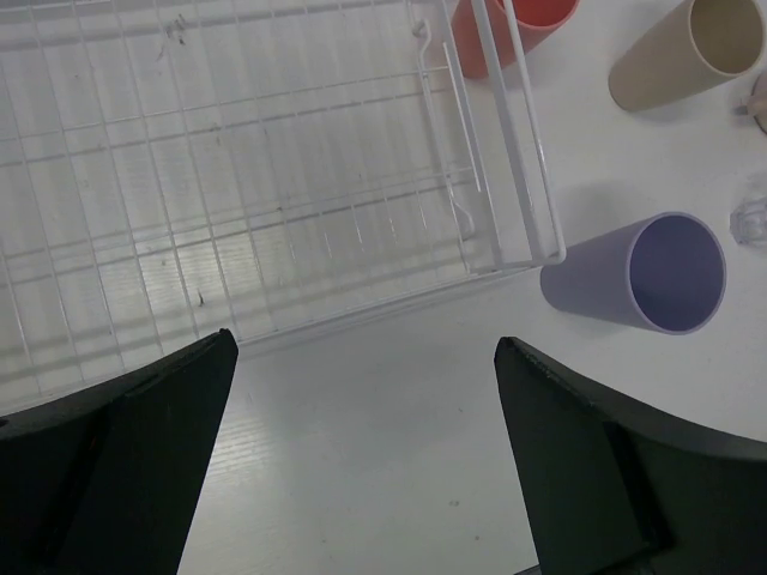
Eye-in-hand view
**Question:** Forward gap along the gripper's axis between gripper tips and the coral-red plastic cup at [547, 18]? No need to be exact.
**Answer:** 0.32 meters

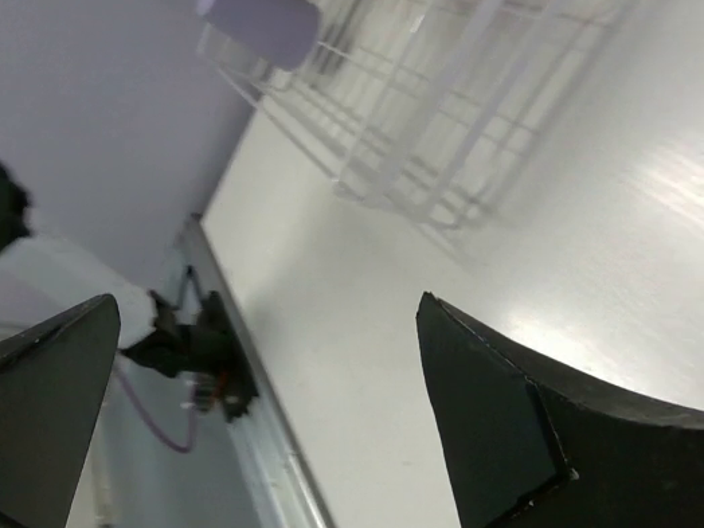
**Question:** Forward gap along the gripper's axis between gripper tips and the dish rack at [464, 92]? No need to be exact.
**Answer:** 0.33 meters

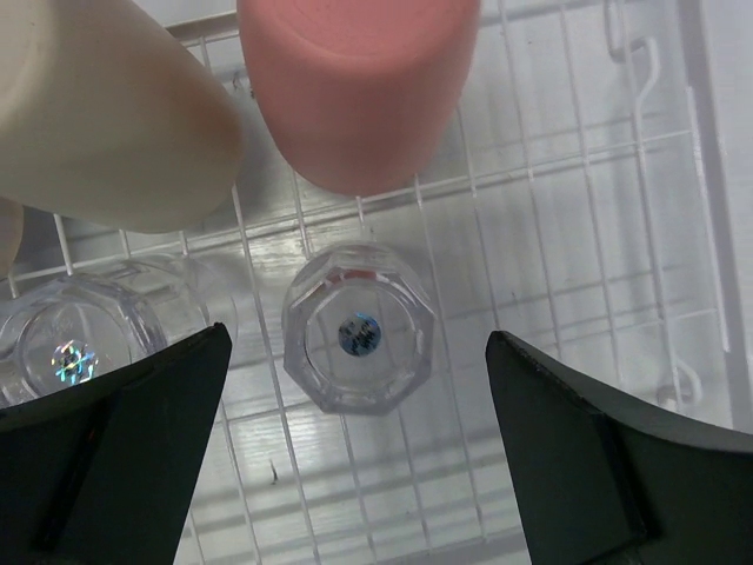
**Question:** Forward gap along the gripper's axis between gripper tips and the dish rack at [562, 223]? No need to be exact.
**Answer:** 0.11 meters

